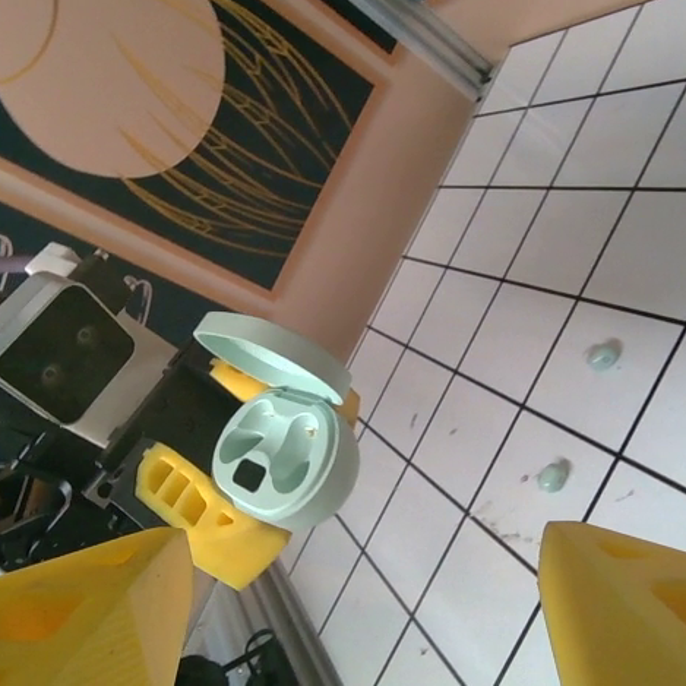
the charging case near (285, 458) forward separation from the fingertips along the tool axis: 7.3 centimeters
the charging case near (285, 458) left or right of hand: Left
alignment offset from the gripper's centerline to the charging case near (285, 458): Left by 2.2 centimeters, then down by 3.8 centimeters
